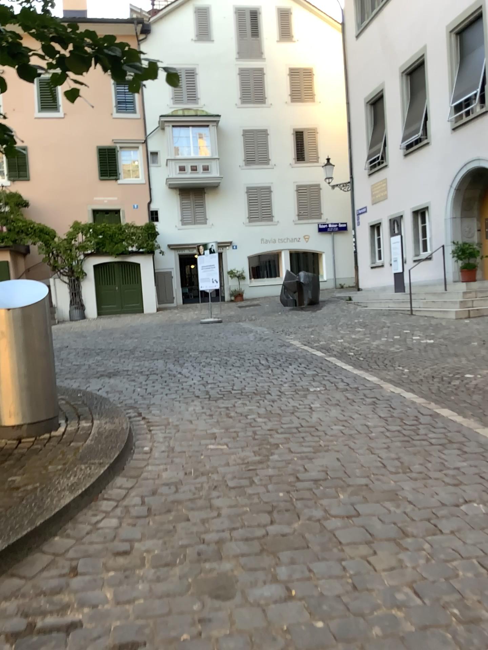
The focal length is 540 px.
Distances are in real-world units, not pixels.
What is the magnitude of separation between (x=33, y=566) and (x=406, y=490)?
2043 mm

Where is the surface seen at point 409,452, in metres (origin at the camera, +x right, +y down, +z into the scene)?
(1.17, 0.95, 3.79)

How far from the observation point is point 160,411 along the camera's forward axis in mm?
4805

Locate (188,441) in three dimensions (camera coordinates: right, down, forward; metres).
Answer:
(-0.41, 0.93, 4.02)

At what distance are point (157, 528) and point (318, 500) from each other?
2.96 feet

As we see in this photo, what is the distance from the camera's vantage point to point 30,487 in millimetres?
3023

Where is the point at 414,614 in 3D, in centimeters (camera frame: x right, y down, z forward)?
(64, 111, 201)

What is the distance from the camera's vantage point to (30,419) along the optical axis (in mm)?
4008

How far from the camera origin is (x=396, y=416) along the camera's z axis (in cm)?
470

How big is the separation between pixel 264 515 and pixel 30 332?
2287 millimetres

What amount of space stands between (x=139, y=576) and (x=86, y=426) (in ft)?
6.80

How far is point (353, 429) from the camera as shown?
4.32 m

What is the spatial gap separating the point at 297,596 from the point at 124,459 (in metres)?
1.78

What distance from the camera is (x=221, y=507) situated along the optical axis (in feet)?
9.57

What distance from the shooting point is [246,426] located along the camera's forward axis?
4387 millimetres

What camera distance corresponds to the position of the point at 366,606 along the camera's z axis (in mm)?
2061

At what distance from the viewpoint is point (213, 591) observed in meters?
2.15
